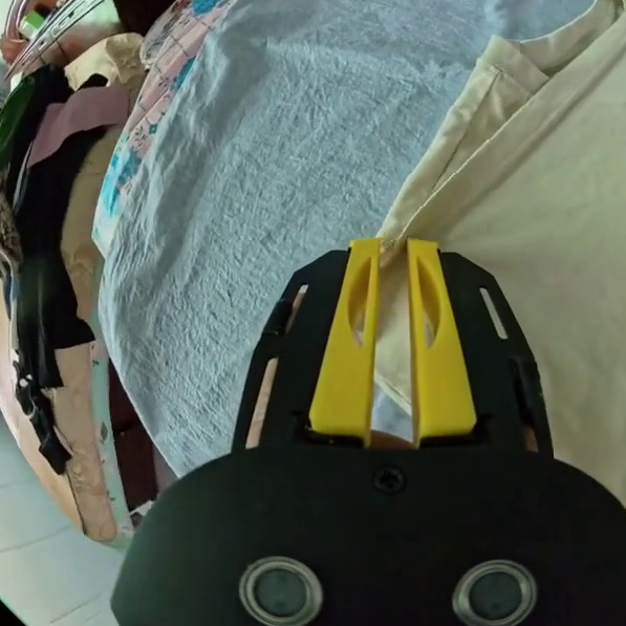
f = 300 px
Estimate the camera's range to the point at (x=387, y=320). (in m) Tell me briefly. Estimated at 0.233 meters.
The point at (x=213, y=254) — depth, in m? Tell me briefly. 0.305 meters.
How far is the point at (x=440, y=505) from me, looking through this camera, in m? Tell me briefly. 0.047 meters or so.
Find the depth of the point at (x=543, y=366). (in m) Tell me briefly. The point at (x=543, y=366) sits about 0.189 meters away.
I'd like to know the distance between the point at (x=388, y=150) and the point at (x=213, y=254). (in m) Tell me briefly. They're about 0.205 meters apart.
What's the camera depth reading for the point at (x=333, y=239), in m? Tell me briefly. Roughly 0.256 meters from the viewpoint.
Of the two, the point at (x=388, y=150) and the point at (x=520, y=232), which is closest to the camera? Tell me briefly. Should be the point at (x=520, y=232).
